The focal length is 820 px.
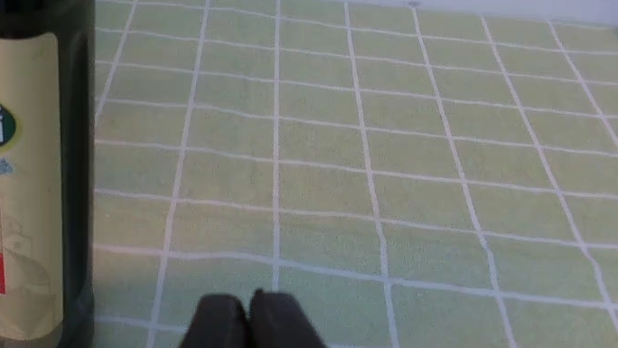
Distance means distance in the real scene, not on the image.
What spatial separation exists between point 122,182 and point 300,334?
30.1cm

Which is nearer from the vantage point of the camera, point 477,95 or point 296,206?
point 296,206

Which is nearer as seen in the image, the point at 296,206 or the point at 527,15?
the point at 296,206

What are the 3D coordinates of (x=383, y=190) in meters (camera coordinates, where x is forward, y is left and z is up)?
(0.415, -0.037, -0.008)

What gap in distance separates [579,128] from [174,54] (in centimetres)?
24.0

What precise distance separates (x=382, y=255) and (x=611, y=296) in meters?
0.099

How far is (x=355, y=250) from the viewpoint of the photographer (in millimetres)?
375

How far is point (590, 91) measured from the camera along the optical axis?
0.523m

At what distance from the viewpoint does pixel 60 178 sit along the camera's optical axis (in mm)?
219

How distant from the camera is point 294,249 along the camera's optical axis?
14.54 inches

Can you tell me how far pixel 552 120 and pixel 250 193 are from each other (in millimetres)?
197

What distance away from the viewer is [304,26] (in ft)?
1.786

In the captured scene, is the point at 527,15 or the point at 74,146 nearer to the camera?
the point at 74,146

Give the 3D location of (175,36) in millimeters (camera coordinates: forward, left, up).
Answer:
(510, 84, 87)

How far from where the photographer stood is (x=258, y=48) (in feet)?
1.686

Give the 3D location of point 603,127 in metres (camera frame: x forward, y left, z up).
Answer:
(0.491, -0.167, 0.027)

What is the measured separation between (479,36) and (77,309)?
0.382 meters

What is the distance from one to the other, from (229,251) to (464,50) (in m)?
0.257

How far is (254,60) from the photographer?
1.642 ft

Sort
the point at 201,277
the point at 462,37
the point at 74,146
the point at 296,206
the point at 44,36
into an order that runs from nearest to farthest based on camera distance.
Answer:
the point at 44,36
the point at 74,146
the point at 201,277
the point at 296,206
the point at 462,37

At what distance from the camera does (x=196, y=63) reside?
19.25 inches

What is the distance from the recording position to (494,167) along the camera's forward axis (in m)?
0.445

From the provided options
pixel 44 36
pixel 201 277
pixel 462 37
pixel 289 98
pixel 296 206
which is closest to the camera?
pixel 44 36
